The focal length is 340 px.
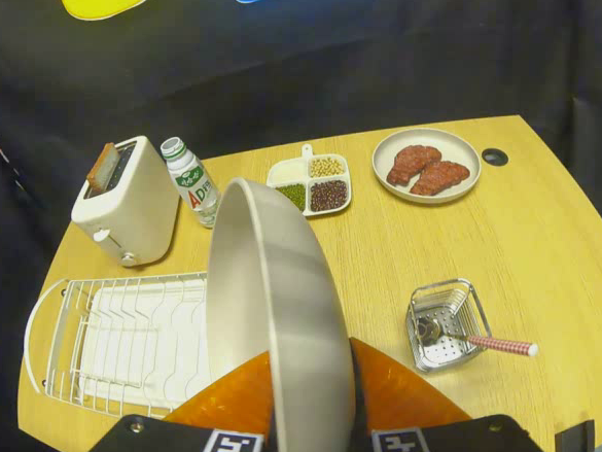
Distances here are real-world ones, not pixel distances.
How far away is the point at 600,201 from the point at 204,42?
1.23m

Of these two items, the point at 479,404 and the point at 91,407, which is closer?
the point at 479,404

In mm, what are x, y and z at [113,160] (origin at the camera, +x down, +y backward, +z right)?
(-132, -534, -342)

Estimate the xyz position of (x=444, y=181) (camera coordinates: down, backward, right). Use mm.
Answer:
(-88, -550, 251)

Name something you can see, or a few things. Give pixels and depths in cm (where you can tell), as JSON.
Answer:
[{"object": "light wooden table", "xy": [562, 262], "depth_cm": 40.7}, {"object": "small square metal mesh basket", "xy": [448, 322]}, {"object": "white toaster", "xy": [128, 215], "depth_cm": 48.1}, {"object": "round grey plate", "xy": [274, 313], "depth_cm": 9.2}, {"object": "red-and-white checked handle", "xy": [496, 343]}, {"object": "white wire dish rack", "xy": [120, 340]}]

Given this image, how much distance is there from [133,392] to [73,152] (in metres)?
0.70

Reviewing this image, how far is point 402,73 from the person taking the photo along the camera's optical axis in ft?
2.38

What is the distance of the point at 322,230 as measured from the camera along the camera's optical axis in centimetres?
56.4

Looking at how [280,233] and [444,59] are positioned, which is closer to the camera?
[280,233]

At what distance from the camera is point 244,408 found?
8.9 centimetres

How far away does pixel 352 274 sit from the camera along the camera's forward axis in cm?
49.3

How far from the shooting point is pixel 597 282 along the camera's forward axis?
362mm

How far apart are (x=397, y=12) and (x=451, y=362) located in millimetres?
785

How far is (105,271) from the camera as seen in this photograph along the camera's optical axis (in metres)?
0.59

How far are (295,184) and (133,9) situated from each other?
1.844 ft

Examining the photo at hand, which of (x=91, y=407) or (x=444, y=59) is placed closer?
(x=91, y=407)

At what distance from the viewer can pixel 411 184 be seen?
577 mm

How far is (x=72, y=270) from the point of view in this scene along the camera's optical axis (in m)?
0.62
